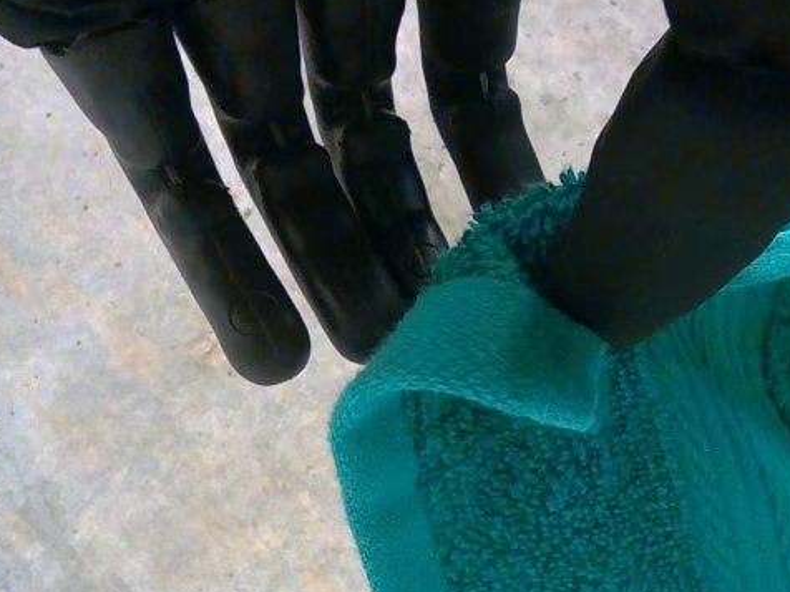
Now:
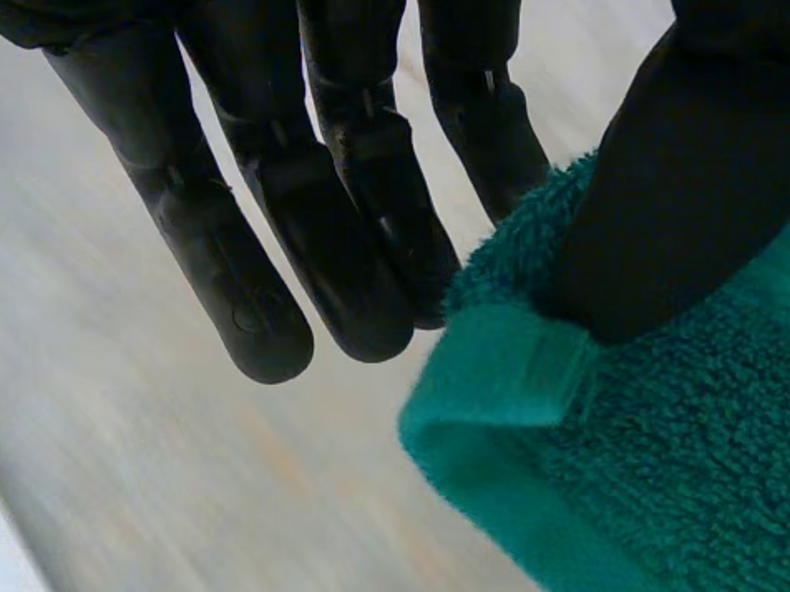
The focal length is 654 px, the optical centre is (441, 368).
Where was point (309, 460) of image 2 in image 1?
[39, 281]
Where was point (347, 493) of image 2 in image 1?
[77, 313]
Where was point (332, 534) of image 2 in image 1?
[61, 348]
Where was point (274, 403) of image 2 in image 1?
[2, 226]
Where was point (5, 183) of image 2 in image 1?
out of view
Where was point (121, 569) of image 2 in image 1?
out of view
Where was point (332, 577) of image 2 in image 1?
[61, 383]
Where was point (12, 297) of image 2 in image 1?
out of view
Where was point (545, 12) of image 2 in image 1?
out of view
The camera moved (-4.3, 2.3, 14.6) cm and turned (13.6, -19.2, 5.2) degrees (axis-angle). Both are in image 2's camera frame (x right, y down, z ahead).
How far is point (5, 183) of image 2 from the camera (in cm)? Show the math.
Same point in image 1: out of view, so can't triangulate
Estimated depth: about 67.7 cm
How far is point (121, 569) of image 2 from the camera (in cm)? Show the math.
Same point in image 1: out of view, so can't triangulate
Estimated depth: about 55.2 cm
